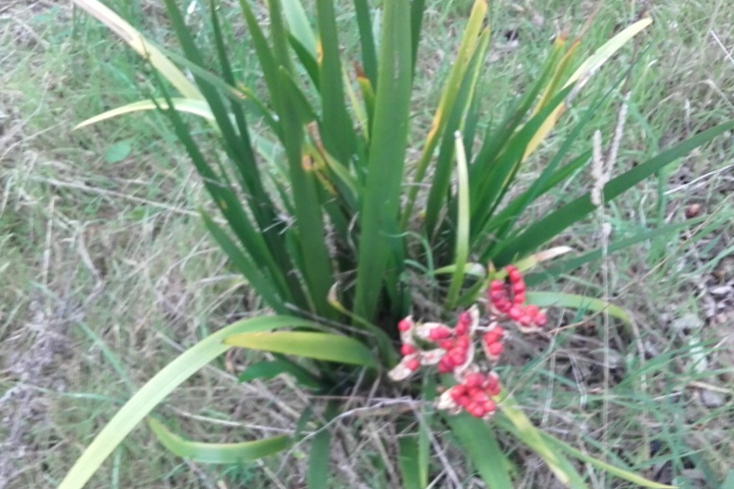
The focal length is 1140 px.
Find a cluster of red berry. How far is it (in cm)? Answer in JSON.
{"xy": [462, 346], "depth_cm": 100.9}
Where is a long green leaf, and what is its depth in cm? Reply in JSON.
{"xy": [295, 151], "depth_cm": 95.8}
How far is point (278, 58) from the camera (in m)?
0.922
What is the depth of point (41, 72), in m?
1.487
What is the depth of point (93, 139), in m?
1.437
